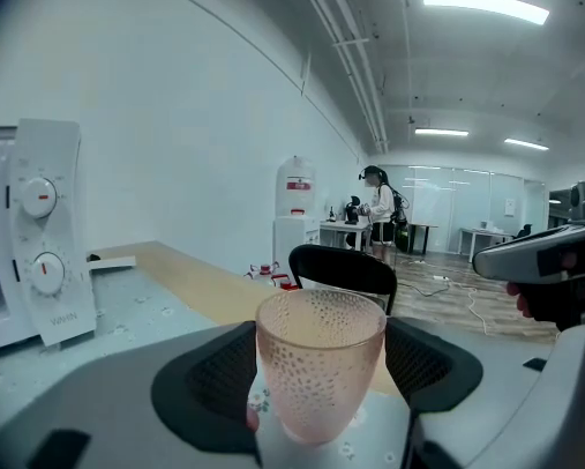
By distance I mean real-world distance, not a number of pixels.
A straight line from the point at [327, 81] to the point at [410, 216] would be three hundred eighty-nine centimetres long.
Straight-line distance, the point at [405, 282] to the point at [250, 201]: two hundred nineteen centimetres.
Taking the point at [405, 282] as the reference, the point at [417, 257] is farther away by one hundred nineteen centimetres.
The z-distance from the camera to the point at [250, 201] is one hundred twenty-one centimetres.
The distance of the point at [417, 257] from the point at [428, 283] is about one hundred fifty-seven centimetres.
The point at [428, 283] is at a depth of one hundred ninety-one centimetres.
